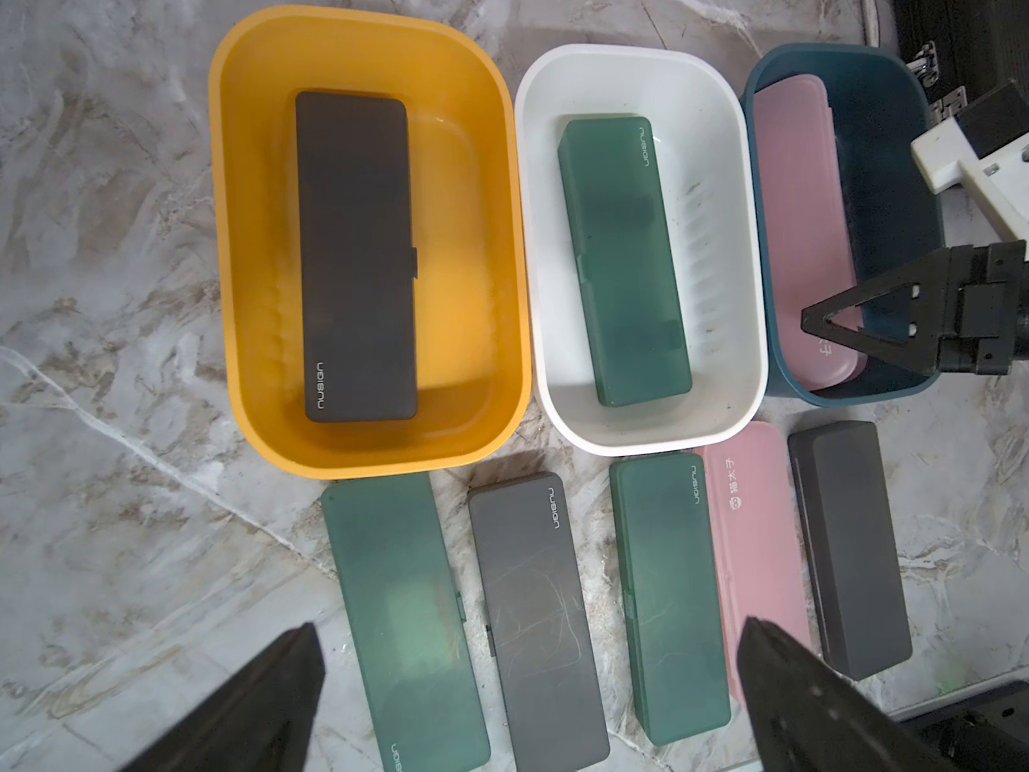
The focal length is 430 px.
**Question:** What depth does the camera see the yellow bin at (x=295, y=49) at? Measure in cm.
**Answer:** About 24.8 cm.

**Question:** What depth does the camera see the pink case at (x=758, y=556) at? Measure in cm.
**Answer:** About 34.3 cm.

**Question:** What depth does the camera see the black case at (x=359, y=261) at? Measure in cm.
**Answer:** About 27.1 cm.

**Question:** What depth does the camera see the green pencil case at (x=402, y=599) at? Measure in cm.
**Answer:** About 27.9 cm.

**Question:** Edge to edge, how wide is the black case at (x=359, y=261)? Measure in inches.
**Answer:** It's about 2.7 in across.

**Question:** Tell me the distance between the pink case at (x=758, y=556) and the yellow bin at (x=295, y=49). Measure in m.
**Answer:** Around 0.448 m.

